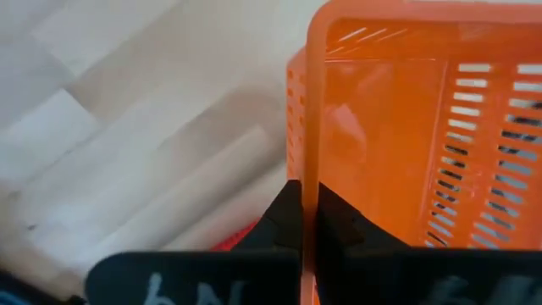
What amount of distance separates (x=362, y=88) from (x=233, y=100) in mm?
151

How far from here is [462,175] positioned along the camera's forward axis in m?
0.186

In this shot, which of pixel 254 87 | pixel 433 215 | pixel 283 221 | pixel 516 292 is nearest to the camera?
pixel 516 292

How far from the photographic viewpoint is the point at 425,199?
213 millimetres

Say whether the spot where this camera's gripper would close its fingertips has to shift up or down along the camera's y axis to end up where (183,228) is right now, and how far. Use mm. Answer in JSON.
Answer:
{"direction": "down", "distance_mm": 78}

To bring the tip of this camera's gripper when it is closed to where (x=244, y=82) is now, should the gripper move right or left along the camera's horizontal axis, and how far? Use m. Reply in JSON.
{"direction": "left", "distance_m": 0.038}

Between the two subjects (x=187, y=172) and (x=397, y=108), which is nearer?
(x=397, y=108)

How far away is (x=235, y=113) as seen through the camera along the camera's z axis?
0.974 feet

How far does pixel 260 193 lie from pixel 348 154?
143 millimetres

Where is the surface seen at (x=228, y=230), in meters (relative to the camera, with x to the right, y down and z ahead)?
(-0.048, 0.092, 0.313)

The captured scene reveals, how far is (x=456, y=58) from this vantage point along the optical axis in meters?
0.170

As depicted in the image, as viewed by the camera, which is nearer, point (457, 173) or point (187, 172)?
point (457, 173)

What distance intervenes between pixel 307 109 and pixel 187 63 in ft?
0.734

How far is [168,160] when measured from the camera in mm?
298

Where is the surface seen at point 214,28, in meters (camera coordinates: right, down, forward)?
(-0.053, -0.117, 0.258)

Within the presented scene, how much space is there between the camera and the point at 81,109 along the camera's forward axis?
0.254 m

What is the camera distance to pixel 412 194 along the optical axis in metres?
0.211

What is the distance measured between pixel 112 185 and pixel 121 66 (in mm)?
127

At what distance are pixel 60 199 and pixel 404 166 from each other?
0.332 metres

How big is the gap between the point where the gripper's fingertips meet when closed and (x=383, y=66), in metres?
0.117

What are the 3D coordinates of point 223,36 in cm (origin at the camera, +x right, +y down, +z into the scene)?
(-4.6, -11.1, 26.3)

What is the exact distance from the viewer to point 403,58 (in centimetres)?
17.1

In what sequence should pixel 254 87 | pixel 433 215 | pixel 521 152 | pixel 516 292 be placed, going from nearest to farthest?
1. pixel 516 292
2. pixel 521 152
3. pixel 433 215
4. pixel 254 87

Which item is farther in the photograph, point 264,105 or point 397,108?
point 264,105

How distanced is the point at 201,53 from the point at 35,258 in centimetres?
29.2

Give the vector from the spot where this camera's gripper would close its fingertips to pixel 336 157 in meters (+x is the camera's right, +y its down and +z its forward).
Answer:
(0.035, -0.014, 0.078)

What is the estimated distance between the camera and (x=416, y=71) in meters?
0.180
